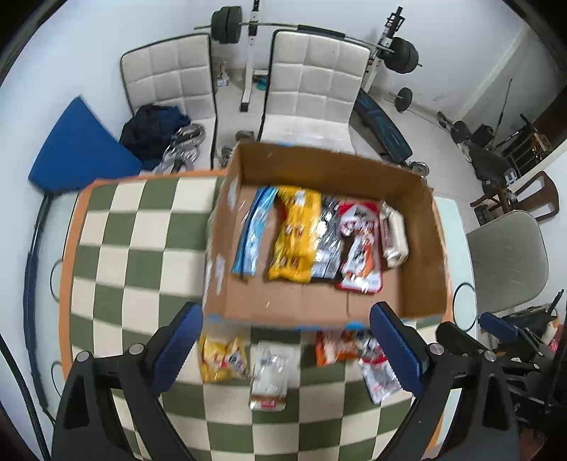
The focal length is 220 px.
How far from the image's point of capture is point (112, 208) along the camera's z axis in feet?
1.16

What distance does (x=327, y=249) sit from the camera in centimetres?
34.1

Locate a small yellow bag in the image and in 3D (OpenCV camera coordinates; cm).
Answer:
[223,358], at (-8.8, 16.9, 26.9)

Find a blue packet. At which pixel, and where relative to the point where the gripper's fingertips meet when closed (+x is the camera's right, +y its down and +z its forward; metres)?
(253, 230), offset (-0.050, -0.050, 0.215)

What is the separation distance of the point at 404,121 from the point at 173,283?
2.37m

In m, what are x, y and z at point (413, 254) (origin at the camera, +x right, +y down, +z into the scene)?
(0.240, 0.026, 0.357)

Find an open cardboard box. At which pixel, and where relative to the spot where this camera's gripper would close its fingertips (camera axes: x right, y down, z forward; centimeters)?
(319, 316), offset (5.6, 8.9, 20.6)

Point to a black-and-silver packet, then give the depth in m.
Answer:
(328, 244), 0.343 m

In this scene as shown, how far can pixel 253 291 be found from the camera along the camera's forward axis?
0.34m

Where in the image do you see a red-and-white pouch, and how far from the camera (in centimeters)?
(360, 244), 37.1 centimeters

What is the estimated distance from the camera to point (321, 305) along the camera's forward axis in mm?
343

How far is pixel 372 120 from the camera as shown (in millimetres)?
1373

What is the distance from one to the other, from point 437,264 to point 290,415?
0.35m

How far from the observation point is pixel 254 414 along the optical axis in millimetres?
276

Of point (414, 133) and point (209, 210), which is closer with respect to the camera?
point (209, 210)

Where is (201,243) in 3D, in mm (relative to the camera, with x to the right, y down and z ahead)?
(-146, 7, 360)

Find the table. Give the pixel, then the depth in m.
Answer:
[142, 248], 0.341 m

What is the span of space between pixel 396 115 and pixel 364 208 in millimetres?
2082

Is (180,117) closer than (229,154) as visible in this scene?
Yes

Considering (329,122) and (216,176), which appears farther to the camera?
(329,122)

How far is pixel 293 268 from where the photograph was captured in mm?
332

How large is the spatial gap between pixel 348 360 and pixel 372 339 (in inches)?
2.42

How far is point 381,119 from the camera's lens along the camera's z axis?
139.1 cm
